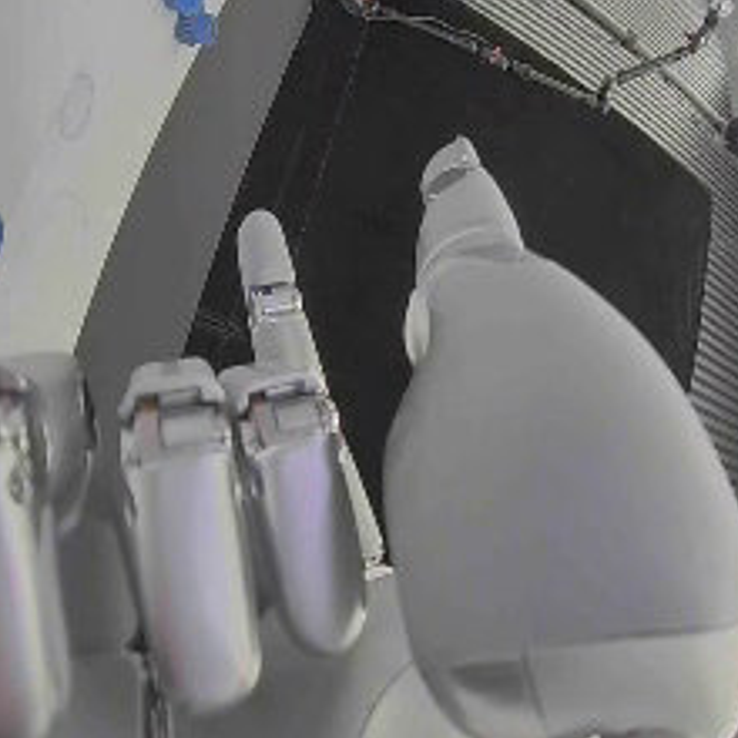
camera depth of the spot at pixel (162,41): 21 centimetres.
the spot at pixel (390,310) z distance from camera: 93 centimetres.
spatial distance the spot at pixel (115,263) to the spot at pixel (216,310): 58 centimetres.
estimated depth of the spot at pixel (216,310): 82 centimetres.
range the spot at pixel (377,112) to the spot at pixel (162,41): 79 centimetres.
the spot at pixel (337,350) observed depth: 91 centimetres.
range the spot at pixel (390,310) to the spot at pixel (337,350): 13 centimetres.
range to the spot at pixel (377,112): 92 centimetres.
